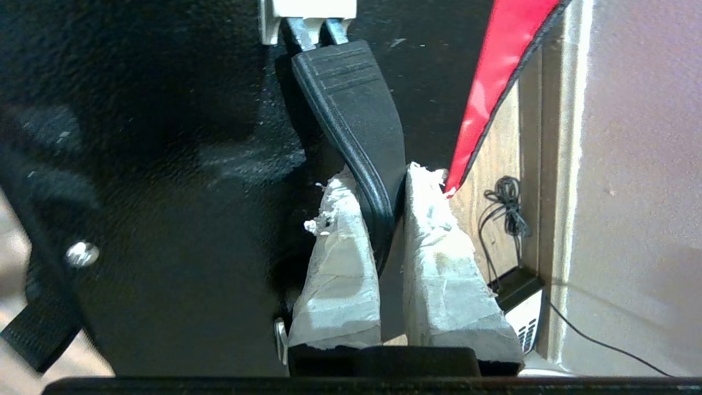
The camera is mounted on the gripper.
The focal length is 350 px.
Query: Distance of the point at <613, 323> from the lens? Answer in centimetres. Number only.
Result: 48.3
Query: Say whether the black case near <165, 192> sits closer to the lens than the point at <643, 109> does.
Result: yes
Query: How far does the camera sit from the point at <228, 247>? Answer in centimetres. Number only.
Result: 19.6
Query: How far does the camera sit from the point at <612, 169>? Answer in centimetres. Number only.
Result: 38.2
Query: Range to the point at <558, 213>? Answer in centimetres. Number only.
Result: 47.2
